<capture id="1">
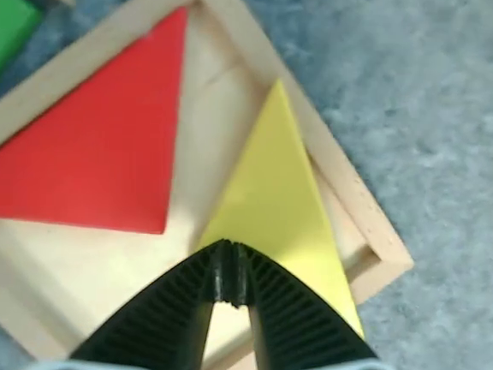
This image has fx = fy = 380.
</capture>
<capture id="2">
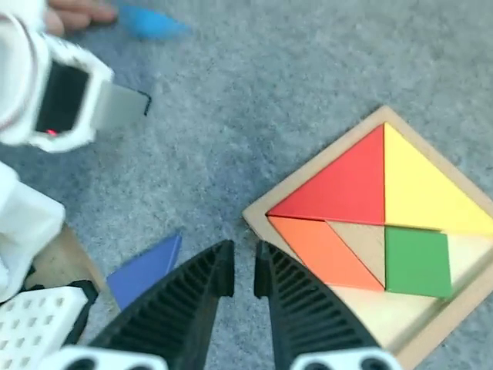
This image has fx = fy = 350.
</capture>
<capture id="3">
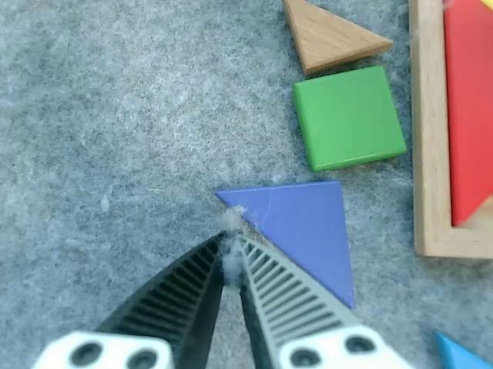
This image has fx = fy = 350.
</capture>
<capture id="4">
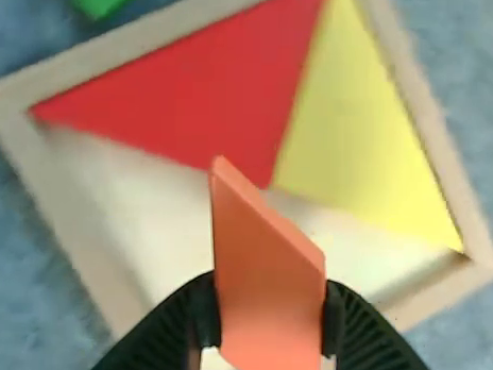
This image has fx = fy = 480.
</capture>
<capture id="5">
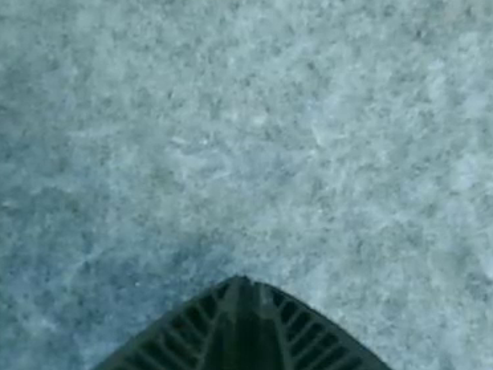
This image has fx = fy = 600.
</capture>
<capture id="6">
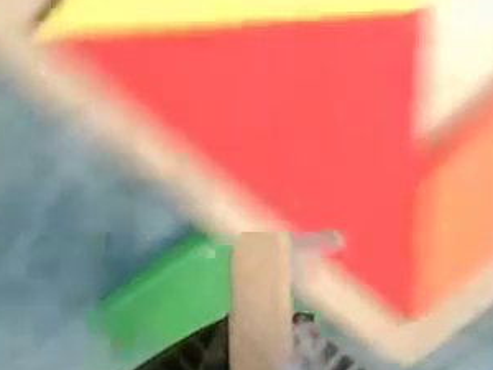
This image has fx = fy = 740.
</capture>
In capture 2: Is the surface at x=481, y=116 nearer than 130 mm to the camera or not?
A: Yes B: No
B
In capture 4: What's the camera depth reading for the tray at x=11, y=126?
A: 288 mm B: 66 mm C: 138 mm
C
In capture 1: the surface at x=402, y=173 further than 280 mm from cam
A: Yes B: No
B
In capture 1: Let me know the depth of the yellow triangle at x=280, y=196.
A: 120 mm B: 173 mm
A
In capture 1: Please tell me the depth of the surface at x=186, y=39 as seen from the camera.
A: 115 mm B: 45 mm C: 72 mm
A
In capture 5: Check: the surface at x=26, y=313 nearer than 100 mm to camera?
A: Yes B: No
B
